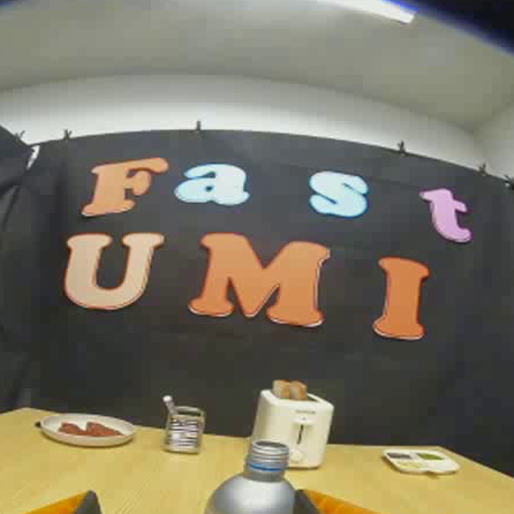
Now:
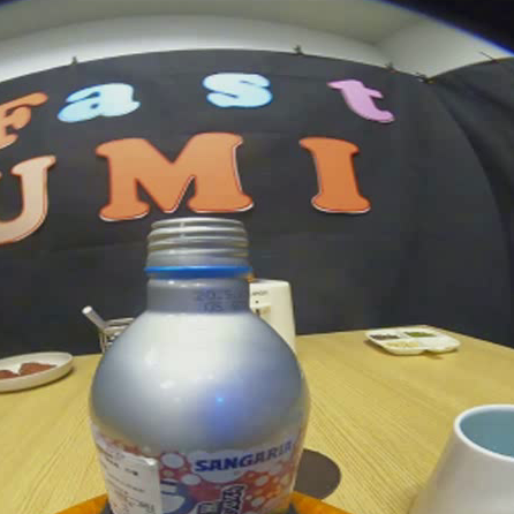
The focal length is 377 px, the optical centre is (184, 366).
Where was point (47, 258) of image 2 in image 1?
[132, 333]
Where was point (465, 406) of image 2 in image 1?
out of view
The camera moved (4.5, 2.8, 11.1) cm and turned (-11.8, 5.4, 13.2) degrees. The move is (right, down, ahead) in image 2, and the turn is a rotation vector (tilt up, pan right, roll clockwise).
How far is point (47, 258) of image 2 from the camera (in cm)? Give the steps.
Same point in image 1: (132, 333)
Lens distortion: too large to triangulate
Estimated depth ≈ 74.0 cm
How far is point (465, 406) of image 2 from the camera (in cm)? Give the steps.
Same point in image 1: out of view, so can't triangulate
Estimated depth ≈ 29.7 cm
